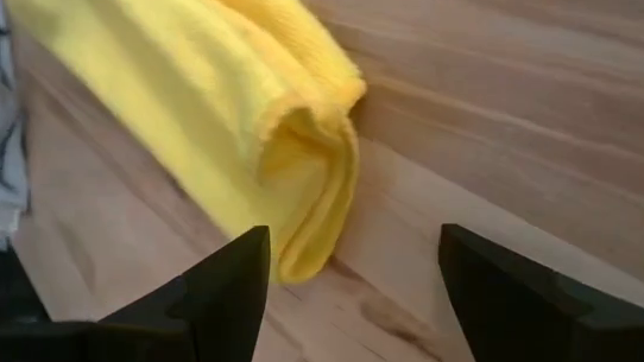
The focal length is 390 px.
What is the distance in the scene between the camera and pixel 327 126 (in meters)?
0.11

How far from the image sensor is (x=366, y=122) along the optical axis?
0.12m

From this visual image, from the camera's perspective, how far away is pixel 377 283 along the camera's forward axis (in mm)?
128

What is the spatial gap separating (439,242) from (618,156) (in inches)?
1.90

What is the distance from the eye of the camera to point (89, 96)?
0.25 m

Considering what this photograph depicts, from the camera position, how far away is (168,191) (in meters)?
0.20

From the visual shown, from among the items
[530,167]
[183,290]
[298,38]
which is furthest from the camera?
[298,38]

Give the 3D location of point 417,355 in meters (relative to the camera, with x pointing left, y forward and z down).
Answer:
(-0.030, 0.122, 0.055)

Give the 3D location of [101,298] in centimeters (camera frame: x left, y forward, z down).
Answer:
(16.3, 28.4, 8.7)

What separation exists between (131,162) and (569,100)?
22.0cm

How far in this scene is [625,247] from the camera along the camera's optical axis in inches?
3.33

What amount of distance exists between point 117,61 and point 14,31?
256 mm

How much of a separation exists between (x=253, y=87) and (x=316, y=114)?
2.1 centimetres

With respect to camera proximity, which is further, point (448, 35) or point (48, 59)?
point (48, 59)

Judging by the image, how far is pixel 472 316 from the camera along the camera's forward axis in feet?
0.29

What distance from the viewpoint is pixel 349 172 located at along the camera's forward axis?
120mm

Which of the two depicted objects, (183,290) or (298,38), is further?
(298,38)

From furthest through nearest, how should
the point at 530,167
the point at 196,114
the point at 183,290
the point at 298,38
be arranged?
the point at 196,114
the point at 298,38
the point at 530,167
the point at 183,290

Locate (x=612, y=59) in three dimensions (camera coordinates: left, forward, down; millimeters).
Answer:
(-62, 81, -26)

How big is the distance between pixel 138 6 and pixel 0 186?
332mm

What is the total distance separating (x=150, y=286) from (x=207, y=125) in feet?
0.45

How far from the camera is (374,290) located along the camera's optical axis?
0.13 m

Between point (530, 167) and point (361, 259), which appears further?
point (361, 259)
